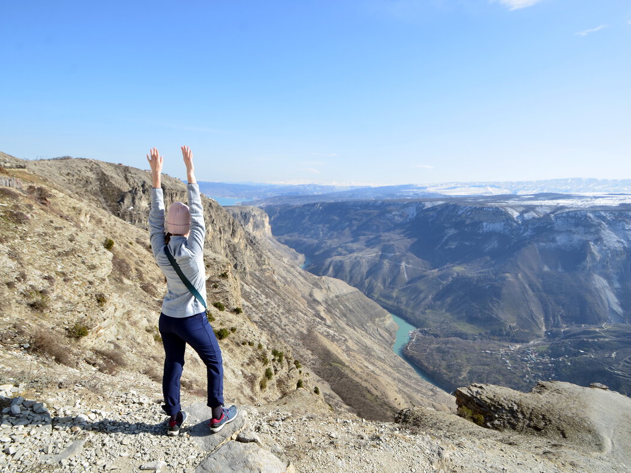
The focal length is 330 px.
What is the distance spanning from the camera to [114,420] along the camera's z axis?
600 cm

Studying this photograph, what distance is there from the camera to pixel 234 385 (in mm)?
18043

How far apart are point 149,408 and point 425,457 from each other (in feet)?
20.1

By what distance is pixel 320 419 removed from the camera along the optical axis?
9.37 meters

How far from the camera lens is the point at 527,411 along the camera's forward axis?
14.8 m

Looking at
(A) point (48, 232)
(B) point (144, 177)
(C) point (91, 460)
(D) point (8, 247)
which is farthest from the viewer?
(B) point (144, 177)

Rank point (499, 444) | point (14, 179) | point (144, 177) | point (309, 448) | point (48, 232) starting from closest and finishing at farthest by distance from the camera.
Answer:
point (309, 448) → point (499, 444) → point (48, 232) → point (14, 179) → point (144, 177)

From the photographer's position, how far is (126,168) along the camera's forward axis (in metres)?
60.2

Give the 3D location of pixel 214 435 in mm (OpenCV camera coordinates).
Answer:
(-1664, 3291, 5591)

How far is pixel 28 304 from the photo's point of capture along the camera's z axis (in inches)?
440

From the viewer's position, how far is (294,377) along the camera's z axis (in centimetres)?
2571

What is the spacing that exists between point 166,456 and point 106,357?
7.39 meters

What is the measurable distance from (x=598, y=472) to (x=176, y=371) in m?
13.8

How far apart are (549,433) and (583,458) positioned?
204cm

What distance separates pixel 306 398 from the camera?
18897mm

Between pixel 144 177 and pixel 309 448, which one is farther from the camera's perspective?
pixel 144 177

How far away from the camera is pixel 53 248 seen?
14.9m

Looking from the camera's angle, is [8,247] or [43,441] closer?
[43,441]

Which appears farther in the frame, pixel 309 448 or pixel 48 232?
pixel 48 232

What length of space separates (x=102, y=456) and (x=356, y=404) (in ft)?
153

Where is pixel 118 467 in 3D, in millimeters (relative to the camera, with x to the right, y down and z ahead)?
(-2759, 3258, 4833)

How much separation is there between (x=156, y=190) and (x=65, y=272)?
11827 millimetres

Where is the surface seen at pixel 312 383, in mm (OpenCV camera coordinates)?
(-256, 18610, 42110)
